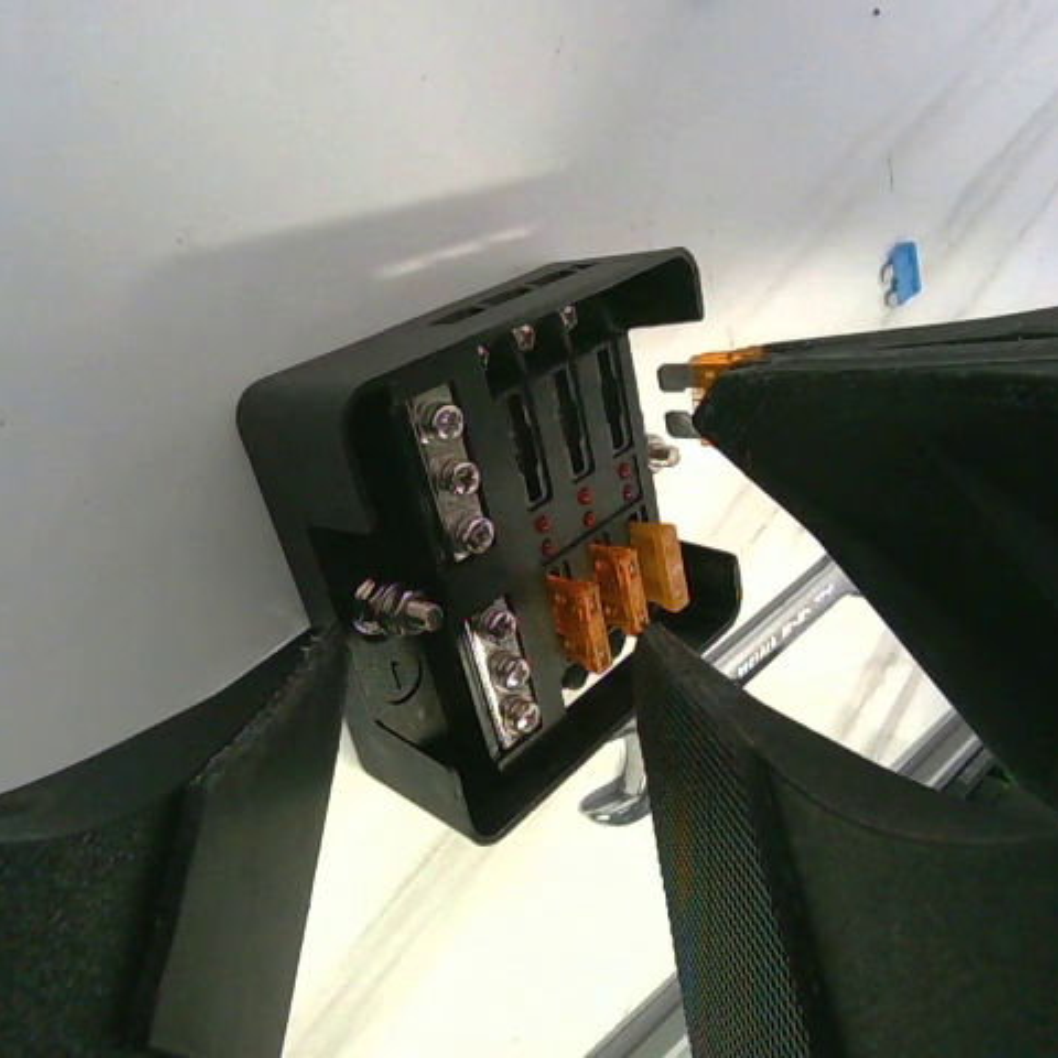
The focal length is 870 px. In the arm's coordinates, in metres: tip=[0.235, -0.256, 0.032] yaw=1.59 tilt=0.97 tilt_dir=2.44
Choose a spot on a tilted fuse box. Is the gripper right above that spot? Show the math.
Tilted fuse box: at (490, 552)
Where the gripper would land: (453, 636)
Gap right in the picture ≈ 0.006 m
Gap up in the picture ≈ 0.015 m
Picture right, in the arm's axes = (cos(yaw), sin(yaw)) = (cos(1.59), sin(1.59)) = (-0.019, 1.000)
Picture up, in the arm's axes = (-sin(yaw), cos(yaw)) = (-1.000, -0.019)
Move = gap right × picture right + gap up × picture up = 0.006 × (-0.019, 1.000) + 0.015 × (-1.000, -0.019) = (-0.015, 0.006) m
New position = tip + move = (0.235, -0.256) + (-0.015, 0.006) = (0.220, -0.250) m
Length of the move = √((-0.015)² + 0.006²) = 0.016 m
Lined up (within 0.02 m)? 0.016 < 0.02, so yes
